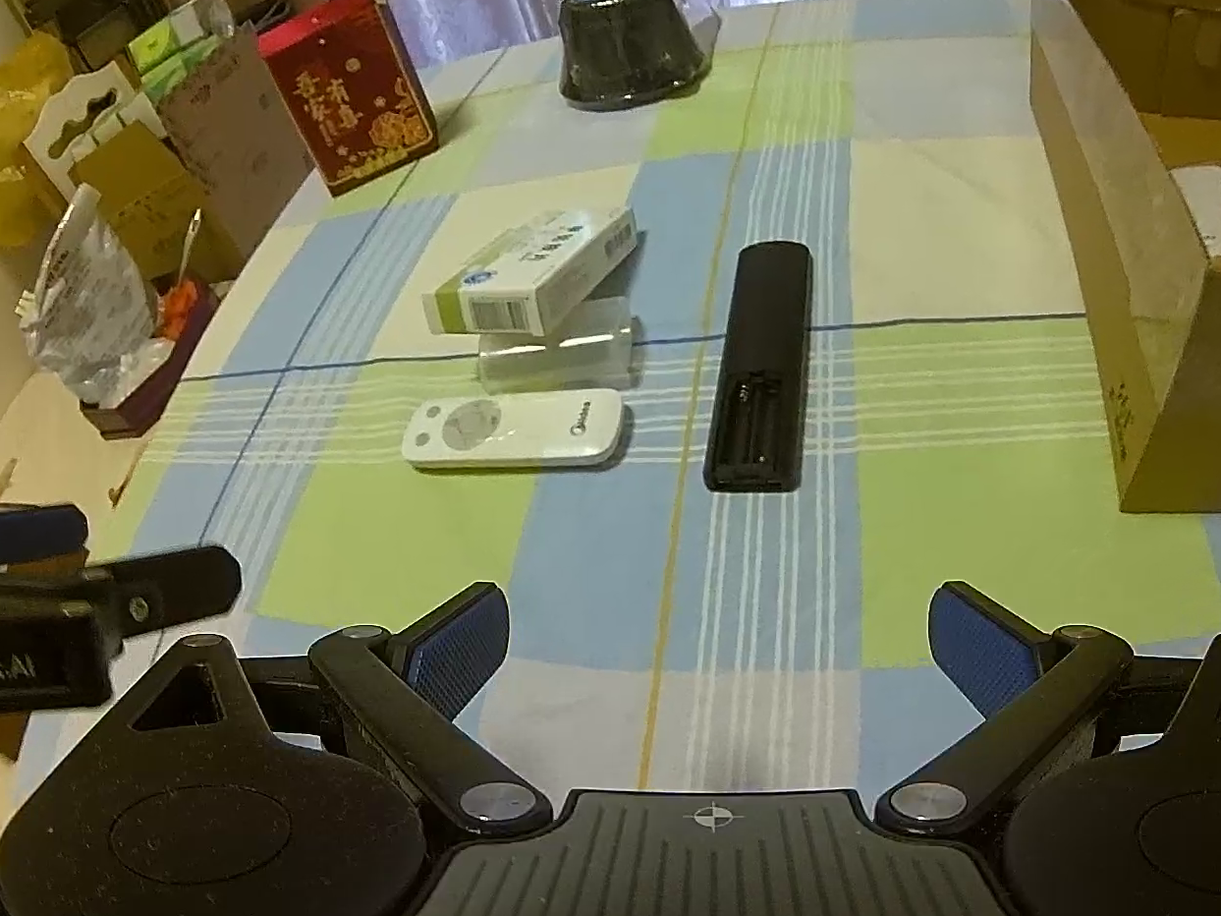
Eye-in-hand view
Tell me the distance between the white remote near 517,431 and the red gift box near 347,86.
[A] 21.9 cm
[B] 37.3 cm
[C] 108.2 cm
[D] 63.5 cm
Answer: B
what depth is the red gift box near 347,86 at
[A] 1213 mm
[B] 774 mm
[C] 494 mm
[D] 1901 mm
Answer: C
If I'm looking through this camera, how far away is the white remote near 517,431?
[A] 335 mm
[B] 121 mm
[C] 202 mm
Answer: A
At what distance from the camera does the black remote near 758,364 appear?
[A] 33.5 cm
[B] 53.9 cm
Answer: A
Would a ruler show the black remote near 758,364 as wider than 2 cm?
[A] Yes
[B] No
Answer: A
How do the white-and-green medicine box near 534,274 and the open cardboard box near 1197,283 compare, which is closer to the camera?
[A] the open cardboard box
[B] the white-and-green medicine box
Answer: A
